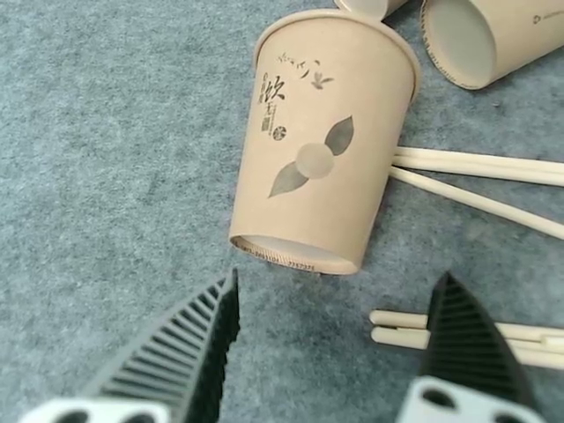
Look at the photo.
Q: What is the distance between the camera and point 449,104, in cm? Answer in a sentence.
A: From the viewpoint of this photo, point 449,104 is 18.4 centimetres away.
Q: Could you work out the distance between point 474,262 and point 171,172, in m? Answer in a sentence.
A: The 3D distance between point 474,262 and point 171,172 comes to 0.134 metres.
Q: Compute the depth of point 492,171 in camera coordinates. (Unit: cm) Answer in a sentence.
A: Point 492,171 is at a depth of 16.3 centimetres.
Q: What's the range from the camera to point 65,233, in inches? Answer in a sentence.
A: The depth of point 65,233 is 7.1 inches.
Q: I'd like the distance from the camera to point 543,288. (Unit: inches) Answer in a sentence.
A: From the lens, point 543,288 is about 5.8 inches away.
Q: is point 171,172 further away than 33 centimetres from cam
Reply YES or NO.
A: NO
